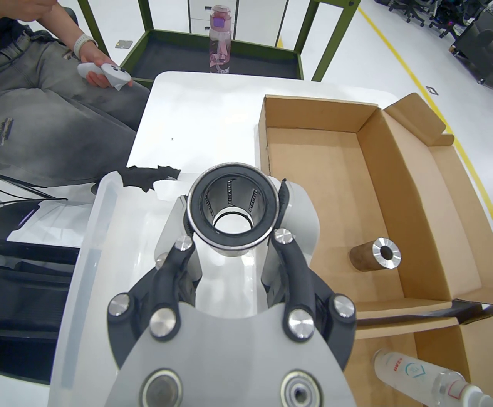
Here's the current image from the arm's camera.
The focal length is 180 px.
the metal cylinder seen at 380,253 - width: 38 millimeters.
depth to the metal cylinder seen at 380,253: 233 millimeters.
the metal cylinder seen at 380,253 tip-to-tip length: 62 millimeters.
